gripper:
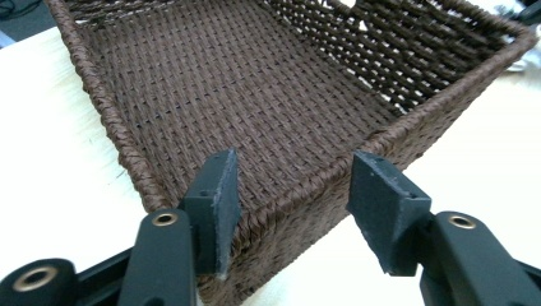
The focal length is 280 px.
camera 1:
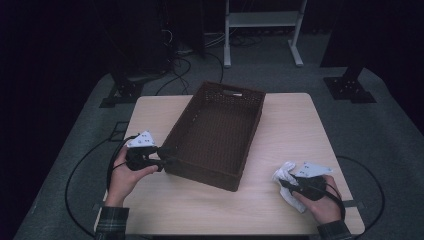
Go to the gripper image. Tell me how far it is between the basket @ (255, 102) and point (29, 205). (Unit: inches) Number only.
8.5
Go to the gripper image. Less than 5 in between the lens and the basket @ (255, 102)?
No
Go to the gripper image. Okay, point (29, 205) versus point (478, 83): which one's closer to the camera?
point (478, 83)
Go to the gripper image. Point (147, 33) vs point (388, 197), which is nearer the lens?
point (388, 197)
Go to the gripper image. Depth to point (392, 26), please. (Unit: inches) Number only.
10.4
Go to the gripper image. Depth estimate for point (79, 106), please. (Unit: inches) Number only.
11.4
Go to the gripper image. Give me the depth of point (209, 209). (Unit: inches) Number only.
2.8
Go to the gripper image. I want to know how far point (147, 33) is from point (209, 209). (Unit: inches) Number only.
14.0
